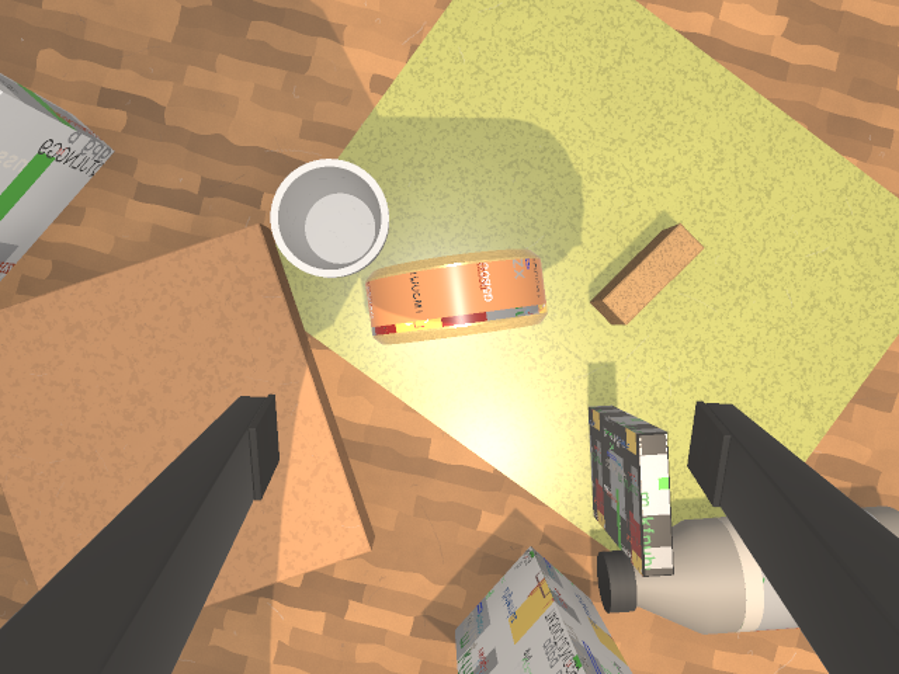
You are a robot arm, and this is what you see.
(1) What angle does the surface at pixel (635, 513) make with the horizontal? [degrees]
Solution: 88
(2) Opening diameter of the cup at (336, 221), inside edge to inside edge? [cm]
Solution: 5.0
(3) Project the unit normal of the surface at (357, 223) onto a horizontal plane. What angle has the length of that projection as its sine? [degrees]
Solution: 0
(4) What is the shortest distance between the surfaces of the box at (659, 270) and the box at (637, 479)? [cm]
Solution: 4.4
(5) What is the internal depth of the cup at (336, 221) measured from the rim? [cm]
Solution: 3.8
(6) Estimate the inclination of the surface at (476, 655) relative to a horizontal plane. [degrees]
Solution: 90
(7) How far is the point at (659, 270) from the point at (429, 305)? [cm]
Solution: 12.8
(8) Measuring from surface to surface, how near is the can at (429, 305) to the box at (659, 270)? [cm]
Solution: 3.2
